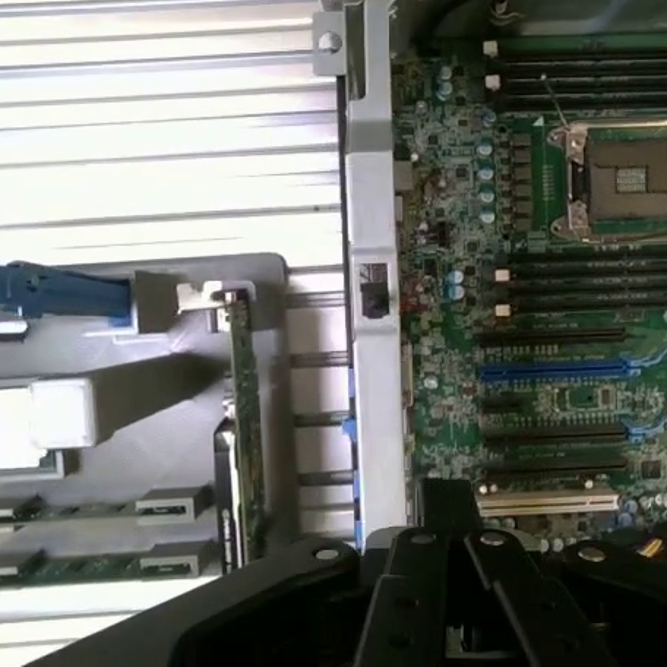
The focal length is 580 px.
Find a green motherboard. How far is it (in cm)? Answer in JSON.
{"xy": [629, 214], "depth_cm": 35.4}
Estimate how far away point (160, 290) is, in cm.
36.1
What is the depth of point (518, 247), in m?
0.36
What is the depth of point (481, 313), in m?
0.36
